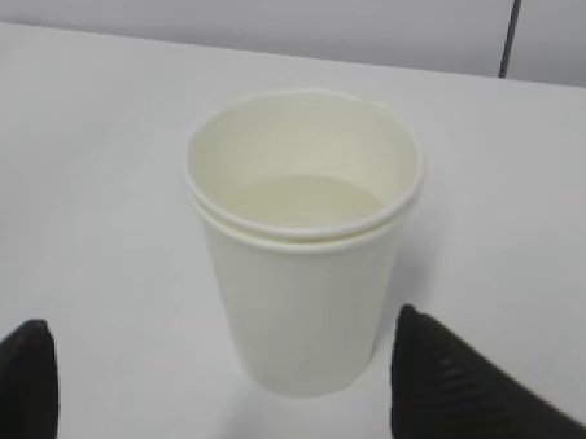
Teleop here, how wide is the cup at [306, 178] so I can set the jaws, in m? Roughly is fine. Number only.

0.06

